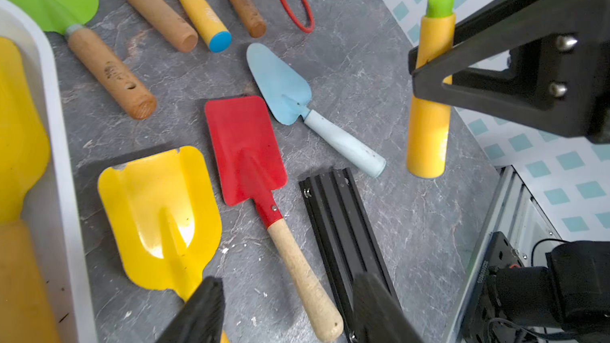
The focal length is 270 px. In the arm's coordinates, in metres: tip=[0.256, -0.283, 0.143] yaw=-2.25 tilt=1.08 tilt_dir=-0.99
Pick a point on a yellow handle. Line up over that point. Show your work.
Yellow handle: pixel (25, 336)
Where the gripper would land: (195, 299)
Gap right in the picture ≈ -0.086 m
Gap up in the picture ≈ -0.016 m
Picture right, in the arm's axes = (cos(yaw), sin(yaw)) = (cos(-2.25), sin(-2.25)) = (-0.628, -0.778)
Picture up, in the arm's axes = (-sin(yaw), cos(yaw)) = (0.778, -0.628)
Move = gap right × picture right + gap up × picture up = -0.086 × (-0.628, -0.778) + (-0.016) × (0.778, -0.628) = (0.042, 0.077) m
Goal = tip + move = (0.256, -0.283) + (0.042, 0.077) = (0.298, -0.206) m
Length of the move = √(0.042² + 0.077²) = 0.088 m
Lined up to begin with (within 0.02 m)? 0.088 ≥ 0.02, so no
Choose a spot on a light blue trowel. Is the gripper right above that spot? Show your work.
Light blue trowel: pixel (285, 88)
Where the gripper would land: (195, 299)
Gap right in the picture ≈ 0.068 m
Gap up in the picture ≈ 0.199 m
Picture right, in the arm's axes = (cos(yaw), sin(yaw)) = (cos(-2.25), sin(-2.25)) = (-0.628, -0.778)
Picture up, in the arm's axes = (-sin(yaw), cos(yaw)) = (0.778, -0.628)
Move = gap right × picture right + gap up × picture up = 0.068 × (-0.628, -0.778) + 0.199 × (0.778, -0.628) = (0.112, -0.178) m
Goal = tip + move = (0.256, -0.283) + (0.112, -0.178) = (0.368, -0.461) m
Length of the move = √(0.112² + (-0.178)²) = 0.210 m
Lined up (within 0.02 m)? 0.210 ≥ 0.02, so no
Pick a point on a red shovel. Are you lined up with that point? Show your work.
Red shovel: pixel (250, 165)
Where the gripper would land: (195, 299)
Gap right in the picture ≈ 0.032 m
Gap up in the picture ≈ 0.102 m
Picture right, in the arm's axes = (cos(yaw), sin(yaw)) = (cos(-2.25), sin(-2.25)) = (-0.628, -0.778)
Picture up, in the arm's axes = (-sin(yaw), cos(yaw)) = (0.778, -0.628)
Move = gap right × picture right + gap up × picture up = 0.032 × (-0.628, -0.778) + 0.102 × (0.778, -0.628) = (0.059, -0.089) m
Goal = tip + move = (0.256, -0.283) + (0.059, -0.089) = (0.315, -0.372) m
Length of the move = √(0.059² + (-0.089)²) = 0.107 m
Lined up (within 0.02 m)? 0.107 ≥ 0.02, so no
